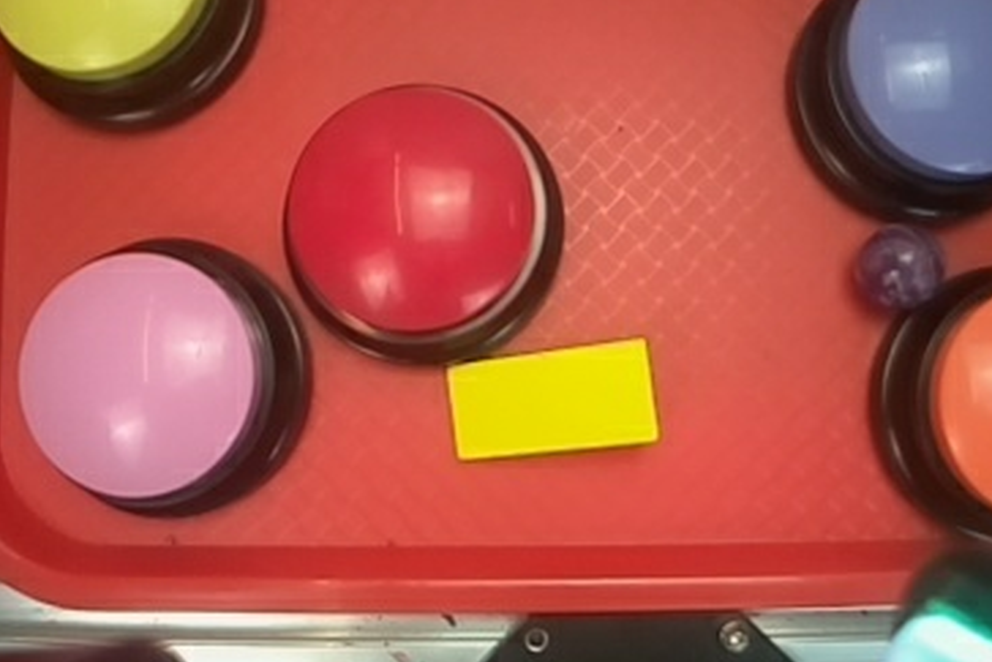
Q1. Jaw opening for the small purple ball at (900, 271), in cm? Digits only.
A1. 2.7

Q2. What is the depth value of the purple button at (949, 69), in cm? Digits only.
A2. 26.3

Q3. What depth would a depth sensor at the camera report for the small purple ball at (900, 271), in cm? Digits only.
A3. 27.0

